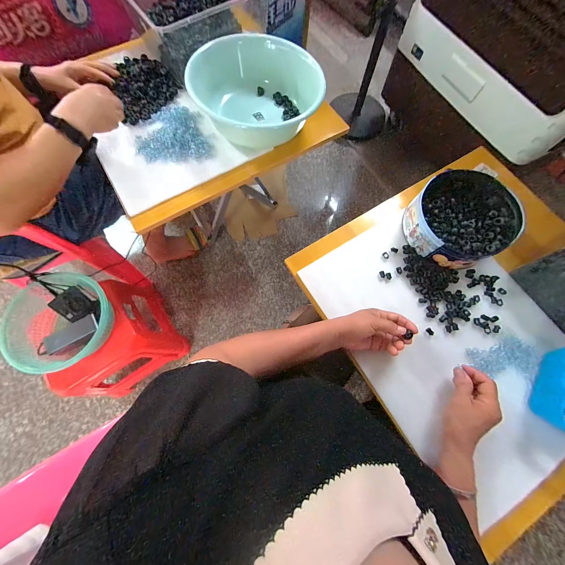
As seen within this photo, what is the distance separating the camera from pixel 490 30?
69.1 centimetres

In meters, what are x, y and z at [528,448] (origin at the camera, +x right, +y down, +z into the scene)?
(0.419, 0.283, 0.403)

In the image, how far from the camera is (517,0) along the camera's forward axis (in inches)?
24.29

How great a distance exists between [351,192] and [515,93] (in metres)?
0.58

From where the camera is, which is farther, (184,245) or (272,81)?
(184,245)

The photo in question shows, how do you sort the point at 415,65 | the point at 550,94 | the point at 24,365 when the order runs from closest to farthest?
the point at 24,365 < the point at 550,94 < the point at 415,65

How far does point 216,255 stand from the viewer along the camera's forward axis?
1.03m

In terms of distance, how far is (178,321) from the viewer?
37.23 inches

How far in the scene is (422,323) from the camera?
1.521 feet

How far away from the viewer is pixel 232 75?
0.59 m

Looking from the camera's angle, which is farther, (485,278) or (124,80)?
(124,80)

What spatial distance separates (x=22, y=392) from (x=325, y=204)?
1.43 m

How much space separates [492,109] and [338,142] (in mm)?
604

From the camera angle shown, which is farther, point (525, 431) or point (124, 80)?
point (124, 80)

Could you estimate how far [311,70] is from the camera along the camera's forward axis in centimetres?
53.8

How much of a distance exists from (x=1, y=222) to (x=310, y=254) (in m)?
0.64

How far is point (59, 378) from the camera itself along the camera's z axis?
62.5 centimetres

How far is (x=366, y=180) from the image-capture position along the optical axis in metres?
1.14

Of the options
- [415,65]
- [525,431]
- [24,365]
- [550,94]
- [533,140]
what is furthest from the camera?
[415,65]

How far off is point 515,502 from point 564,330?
33.0 centimetres

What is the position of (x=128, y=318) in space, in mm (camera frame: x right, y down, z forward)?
(-438, 101, 676)

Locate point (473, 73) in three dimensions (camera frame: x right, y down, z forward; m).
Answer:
(0.611, -0.666, 0.759)

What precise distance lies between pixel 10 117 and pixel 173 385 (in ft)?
2.27
